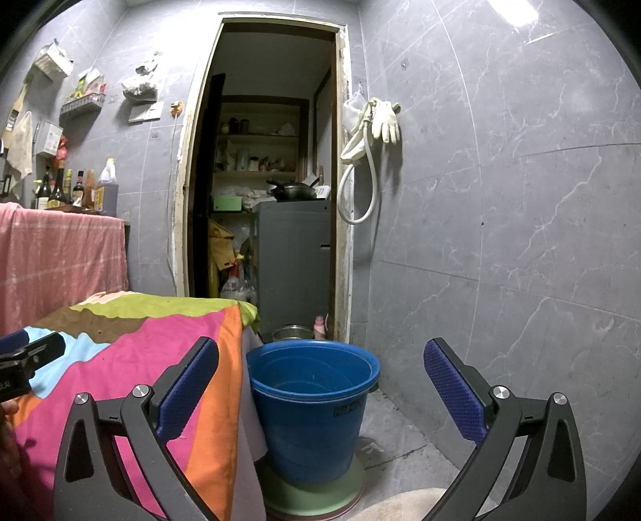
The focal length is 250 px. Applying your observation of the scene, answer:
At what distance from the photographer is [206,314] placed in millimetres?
415

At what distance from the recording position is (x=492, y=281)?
471 millimetres

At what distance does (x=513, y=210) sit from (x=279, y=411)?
0.603 meters

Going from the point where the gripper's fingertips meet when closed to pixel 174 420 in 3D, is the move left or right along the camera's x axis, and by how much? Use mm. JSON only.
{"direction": "left", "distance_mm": 52}

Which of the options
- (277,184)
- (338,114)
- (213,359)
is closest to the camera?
(213,359)

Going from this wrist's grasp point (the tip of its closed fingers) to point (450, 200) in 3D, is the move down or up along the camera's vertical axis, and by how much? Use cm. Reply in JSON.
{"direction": "up", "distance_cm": 22.2}

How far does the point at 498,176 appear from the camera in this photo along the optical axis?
0.429 metres

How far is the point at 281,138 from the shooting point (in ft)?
6.865

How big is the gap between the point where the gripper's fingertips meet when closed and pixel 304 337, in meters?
1.206

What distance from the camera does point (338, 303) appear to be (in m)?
1.109

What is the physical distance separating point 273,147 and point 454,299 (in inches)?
82.28

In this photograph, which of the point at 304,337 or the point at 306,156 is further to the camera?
the point at 306,156

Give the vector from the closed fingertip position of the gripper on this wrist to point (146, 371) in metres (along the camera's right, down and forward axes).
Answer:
(-0.209, 0.089, 0.096)

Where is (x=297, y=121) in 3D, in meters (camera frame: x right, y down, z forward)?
(-0.203, -1.436, 2.118)

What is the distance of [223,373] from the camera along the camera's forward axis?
0.878 feet

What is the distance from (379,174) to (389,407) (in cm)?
95.1

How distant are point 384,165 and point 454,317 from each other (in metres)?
0.653

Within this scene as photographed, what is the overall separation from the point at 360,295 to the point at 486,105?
2.940ft

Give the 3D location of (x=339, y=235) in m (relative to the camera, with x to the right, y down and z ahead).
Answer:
(0.095, -0.138, 1.076)

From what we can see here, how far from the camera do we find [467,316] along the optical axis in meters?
0.546

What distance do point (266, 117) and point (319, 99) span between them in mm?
544

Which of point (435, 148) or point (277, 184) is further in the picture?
point (277, 184)

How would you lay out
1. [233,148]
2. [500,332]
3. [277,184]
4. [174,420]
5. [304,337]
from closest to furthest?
[174,420] < [500,332] < [304,337] < [277,184] < [233,148]

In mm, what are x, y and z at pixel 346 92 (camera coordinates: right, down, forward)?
(137, -846, 973)

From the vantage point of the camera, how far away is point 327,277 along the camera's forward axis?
1434mm

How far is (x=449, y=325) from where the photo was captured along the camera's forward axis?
2.011ft

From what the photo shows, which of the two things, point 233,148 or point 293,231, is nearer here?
point 293,231
